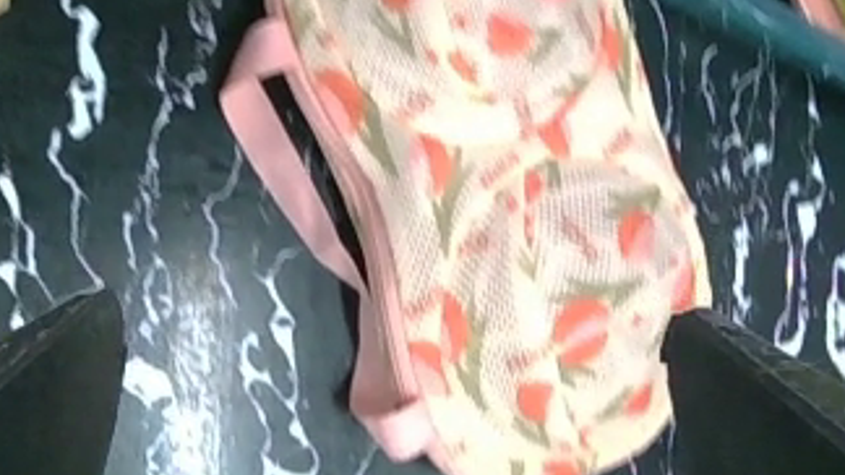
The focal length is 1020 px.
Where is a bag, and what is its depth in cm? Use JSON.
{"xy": [447, 30], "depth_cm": 42.3}
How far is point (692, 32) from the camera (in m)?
0.539
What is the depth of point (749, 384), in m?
0.113
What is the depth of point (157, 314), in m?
0.424
